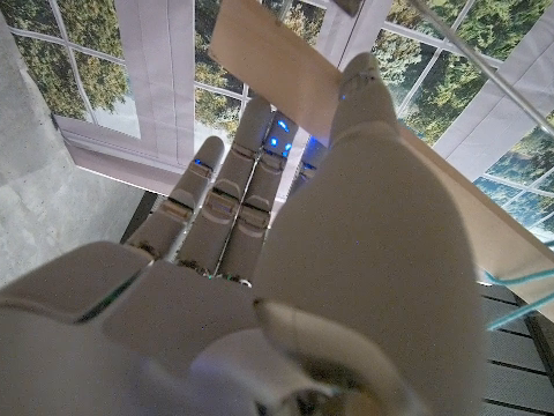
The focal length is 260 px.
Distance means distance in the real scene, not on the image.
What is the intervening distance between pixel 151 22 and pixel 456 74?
0.586 metres

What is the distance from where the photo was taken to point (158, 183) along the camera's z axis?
81.3 cm

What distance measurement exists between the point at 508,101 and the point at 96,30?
828 mm

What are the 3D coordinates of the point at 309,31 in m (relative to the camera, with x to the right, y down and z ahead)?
(0.058, -0.294, 0.481)

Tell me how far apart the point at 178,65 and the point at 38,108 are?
1.630ft

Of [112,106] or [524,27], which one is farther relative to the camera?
[112,106]

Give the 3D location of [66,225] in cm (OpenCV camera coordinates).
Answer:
(-79.3, 6.3, 92.2)

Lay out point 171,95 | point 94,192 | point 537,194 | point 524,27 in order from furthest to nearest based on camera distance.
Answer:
1. point 94,192
2. point 537,194
3. point 171,95
4. point 524,27

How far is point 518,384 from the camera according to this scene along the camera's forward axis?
58.96 inches

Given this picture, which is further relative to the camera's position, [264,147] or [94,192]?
[94,192]

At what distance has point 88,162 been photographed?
0.785 metres

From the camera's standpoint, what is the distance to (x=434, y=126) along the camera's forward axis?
586 millimetres

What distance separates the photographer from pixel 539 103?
532 mm

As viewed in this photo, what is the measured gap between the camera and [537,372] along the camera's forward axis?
1.556 m

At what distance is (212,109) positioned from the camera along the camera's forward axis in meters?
0.612

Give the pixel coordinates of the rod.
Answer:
[517,99]

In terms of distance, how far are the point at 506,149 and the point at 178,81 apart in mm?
745

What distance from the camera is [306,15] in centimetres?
46.3
